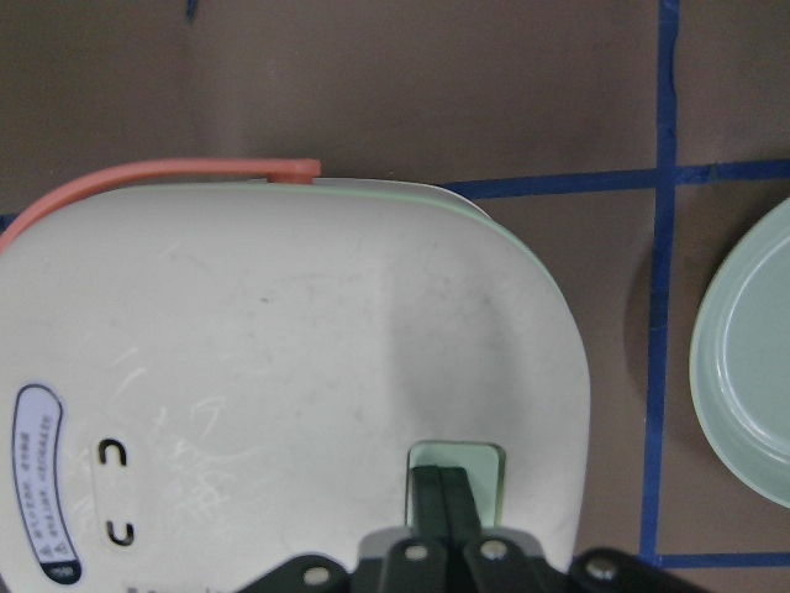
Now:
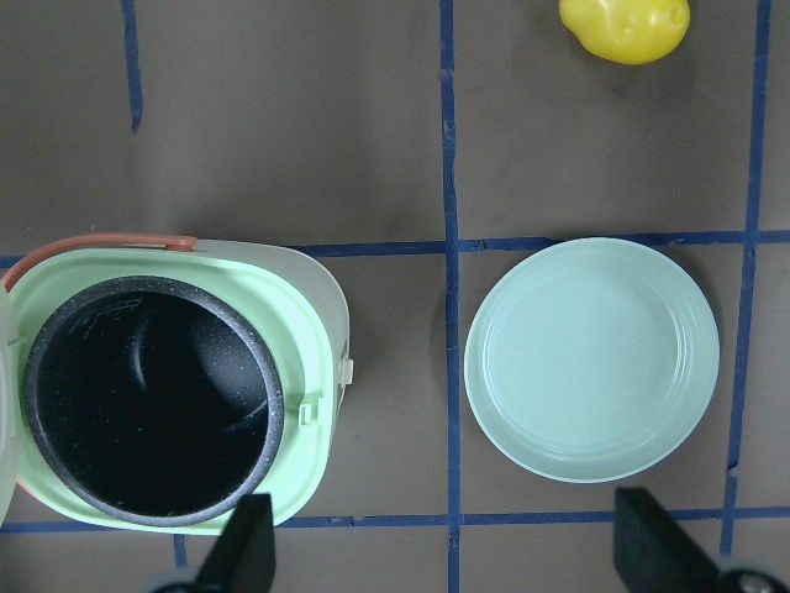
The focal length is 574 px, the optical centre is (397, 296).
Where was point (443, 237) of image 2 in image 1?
[653, 163]
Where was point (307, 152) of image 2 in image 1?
[448, 39]
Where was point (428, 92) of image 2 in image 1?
out of view
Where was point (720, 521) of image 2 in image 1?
out of view
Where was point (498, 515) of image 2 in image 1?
[709, 556]
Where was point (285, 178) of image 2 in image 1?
[414, 81]
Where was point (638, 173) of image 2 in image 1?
out of view
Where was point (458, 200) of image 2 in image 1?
[680, 105]
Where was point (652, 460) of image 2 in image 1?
out of view
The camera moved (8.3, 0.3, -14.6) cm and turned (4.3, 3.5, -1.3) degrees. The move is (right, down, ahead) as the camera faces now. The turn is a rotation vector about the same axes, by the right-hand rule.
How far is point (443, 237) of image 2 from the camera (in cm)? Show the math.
In image 1: (653, 163)
Lens distortion: small
Corrected for the turn = (653, 163) rotated by (-4.3, -3.5, 1.3) degrees = (611, 216)
Parallax in x = 611 - 443 = 168 px
Pixels from centre = 611 - 397 = 214 px
Depth = (focal length * move right - pixels from centre * move ahead) / parallax = (574 * 8.3 - 214 * (-14.6)) / 168 = (4764.2 - (-3124.4)) / 168 = 7888.6 / 168 = 47.0 cm
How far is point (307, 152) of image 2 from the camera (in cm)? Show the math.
In image 1: (448, 39)
Lens distortion: small
Corrected for the turn = (448, 39) rotated by (-4.3, -3.5, 1.3) degrees = (417, 91)
Parallax in x = 417 - 307 = 110 px
Pixels from centre = 417 - 397 = 20 px
Depth = (focal length * move right - pixels from centre * move ahead) / parallax = (574 * 8.3 - 20 * (-14.6)) / 110 = (4764.2 - (-292)) / 110 = 5056.2 / 110 = 46.0 cm
